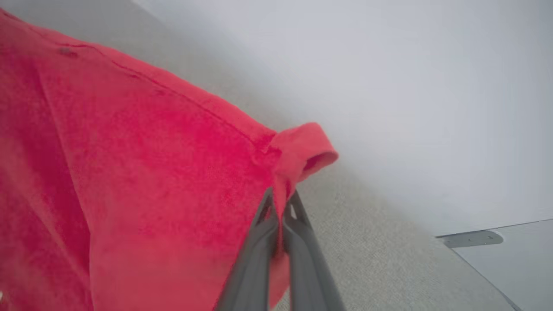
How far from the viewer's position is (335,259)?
26.4cm

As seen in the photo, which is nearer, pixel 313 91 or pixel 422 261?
pixel 422 261

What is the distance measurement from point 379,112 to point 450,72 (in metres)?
0.123

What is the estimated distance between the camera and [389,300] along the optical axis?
10.09 inches

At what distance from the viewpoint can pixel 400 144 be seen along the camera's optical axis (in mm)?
411

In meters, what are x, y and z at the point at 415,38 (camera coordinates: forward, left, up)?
(0.275, -0.182, 0.153)

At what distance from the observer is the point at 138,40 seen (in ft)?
1.240

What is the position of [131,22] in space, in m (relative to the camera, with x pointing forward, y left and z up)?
(0.401, 0.281, 0.257)

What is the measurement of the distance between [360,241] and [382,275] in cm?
4.8

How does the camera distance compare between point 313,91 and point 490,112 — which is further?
point 313,91

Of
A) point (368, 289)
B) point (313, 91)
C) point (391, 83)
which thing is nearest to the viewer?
point (368, 289)

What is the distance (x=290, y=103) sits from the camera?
1.654ft

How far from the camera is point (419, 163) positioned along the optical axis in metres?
0.418

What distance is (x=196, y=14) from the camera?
19.04 inches

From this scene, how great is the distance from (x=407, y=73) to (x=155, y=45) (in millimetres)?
425

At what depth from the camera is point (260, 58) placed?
0.464 m

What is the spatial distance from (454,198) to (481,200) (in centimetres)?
4.1

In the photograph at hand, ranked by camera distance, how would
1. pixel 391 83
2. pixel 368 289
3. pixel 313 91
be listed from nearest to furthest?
1. pixel 368 289
2. pixel 391 83
3. pixel 313 91

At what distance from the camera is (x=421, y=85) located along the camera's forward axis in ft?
1.028

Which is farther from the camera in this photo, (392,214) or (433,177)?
(433,177)

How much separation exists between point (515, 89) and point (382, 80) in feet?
0.521

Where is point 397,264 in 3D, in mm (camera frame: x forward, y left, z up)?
(279, -159, -144)

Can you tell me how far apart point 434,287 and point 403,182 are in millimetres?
243
